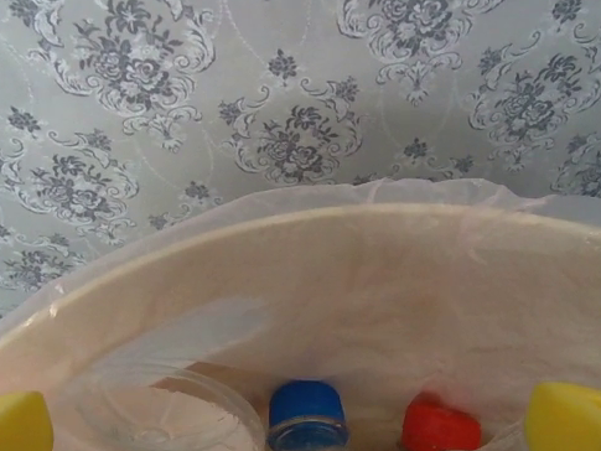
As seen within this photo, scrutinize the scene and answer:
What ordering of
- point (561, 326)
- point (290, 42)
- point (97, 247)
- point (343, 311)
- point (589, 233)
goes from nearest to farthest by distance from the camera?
point (589, 233), point (561, 326), point (343, 311), point (290, 42), point (97, 247)

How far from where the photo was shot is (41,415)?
9.0cm

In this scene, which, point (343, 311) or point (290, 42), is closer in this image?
point (343, 311)

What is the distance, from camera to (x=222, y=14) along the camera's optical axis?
180 millimetres

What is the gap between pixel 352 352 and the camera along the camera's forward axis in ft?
0.592

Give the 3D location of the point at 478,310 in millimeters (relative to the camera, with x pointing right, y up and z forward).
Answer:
(52, -25, 143)

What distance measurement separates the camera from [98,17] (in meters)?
0.175

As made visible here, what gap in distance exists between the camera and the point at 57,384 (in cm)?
12.9

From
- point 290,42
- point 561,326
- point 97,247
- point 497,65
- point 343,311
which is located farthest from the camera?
point 97,247

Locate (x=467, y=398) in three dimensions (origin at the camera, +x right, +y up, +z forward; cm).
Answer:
(6.5, -6.7, 18.8)

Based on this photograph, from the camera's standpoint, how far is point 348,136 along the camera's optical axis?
0.238m

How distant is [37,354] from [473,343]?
130 mm

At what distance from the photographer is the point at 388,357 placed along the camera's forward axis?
18.0 centimetres

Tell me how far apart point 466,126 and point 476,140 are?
0.51 inches

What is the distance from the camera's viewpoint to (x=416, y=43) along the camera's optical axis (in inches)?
7.89

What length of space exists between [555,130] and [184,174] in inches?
7.53

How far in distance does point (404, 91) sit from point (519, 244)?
12.1 centimetres

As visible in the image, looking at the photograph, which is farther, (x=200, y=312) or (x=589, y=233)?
(x=200, y=312)

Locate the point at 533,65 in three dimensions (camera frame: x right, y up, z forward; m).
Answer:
(0.103, 0.071, 0.216)

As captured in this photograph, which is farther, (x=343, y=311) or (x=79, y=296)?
(x=343, y=311)

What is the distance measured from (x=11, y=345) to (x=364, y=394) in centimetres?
13.8

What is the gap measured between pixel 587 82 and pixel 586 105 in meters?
0.016

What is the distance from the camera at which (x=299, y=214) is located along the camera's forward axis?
0.401 feet
